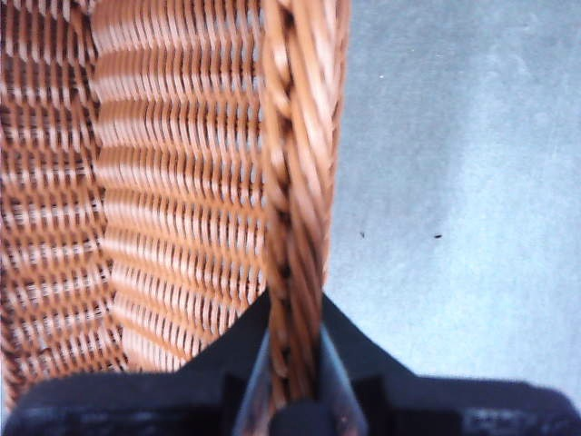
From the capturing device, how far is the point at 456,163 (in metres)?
0.29

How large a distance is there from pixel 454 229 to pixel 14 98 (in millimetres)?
284

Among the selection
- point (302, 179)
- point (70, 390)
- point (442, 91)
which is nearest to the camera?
point (70, 390)

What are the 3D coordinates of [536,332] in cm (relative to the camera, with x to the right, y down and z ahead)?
(17.5, 8.5, 30.2)

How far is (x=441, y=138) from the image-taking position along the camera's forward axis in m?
0.29

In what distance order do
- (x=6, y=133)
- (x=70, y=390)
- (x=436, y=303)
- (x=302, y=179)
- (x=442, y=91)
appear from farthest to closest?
(x=436, y=303) > (x=442, y=91) > (x=6, y=133) > (x=302, y=179) > (x=70, y=390)

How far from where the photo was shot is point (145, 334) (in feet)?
0.74

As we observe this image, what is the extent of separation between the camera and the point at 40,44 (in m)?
0.21

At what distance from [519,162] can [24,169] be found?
0.31m

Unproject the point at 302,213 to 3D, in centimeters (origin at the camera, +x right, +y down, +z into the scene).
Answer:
(0.1, -0.1, 9.5)

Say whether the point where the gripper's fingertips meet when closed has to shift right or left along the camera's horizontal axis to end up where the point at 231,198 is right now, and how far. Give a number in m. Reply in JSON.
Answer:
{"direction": "left", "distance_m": 0.029}

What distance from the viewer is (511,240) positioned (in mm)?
296

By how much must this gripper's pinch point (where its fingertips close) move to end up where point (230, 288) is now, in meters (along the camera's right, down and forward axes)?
(-0.030, 0.007, 0.052)

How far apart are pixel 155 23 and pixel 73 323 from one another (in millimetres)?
167

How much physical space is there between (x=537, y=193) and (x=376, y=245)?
0.385 ft

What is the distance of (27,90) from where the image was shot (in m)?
0.21

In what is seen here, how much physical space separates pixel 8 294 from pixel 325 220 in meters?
0.20

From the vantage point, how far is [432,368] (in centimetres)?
31.6

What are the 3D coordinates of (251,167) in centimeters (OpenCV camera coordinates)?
(-1.9, -2.1, 17.0)

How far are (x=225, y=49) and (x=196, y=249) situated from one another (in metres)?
0.09

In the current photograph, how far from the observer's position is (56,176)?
0.23 metres

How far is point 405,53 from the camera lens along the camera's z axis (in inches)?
11.37

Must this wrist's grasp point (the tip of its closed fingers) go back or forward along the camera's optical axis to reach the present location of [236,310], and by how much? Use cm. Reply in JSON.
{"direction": "forward", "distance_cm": 5.0}

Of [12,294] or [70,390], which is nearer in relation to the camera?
[70,390]

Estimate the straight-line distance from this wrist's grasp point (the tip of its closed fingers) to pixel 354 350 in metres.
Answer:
0.05

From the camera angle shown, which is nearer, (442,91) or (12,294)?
(12,294)

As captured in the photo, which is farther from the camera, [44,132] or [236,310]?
[44,132]
